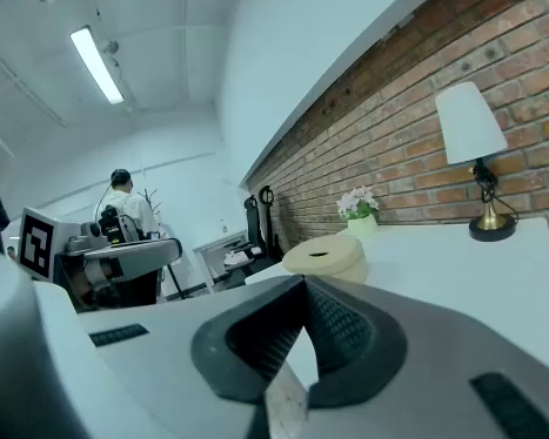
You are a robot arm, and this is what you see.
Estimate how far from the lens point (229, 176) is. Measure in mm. approximately 3145 millimeters
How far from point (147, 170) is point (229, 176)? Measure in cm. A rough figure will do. approximately 147 centimeters
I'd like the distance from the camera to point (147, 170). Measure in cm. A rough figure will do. approximately 274 centimeters
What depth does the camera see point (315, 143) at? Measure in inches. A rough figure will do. approximately 38 inches
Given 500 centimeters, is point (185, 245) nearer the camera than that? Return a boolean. true
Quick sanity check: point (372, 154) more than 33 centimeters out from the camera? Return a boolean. true
